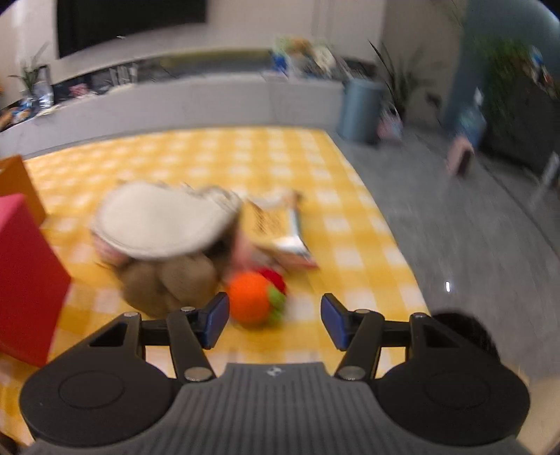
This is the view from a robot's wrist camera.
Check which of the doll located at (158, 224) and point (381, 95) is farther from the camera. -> Point (381, 95)
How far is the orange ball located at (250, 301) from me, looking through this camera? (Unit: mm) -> 199 mm
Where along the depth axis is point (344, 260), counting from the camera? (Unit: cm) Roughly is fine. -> 27 cm
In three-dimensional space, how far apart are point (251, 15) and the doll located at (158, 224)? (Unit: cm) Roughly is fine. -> 179 cm
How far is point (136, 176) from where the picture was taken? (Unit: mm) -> 370 mm
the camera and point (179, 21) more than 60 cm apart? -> Yes
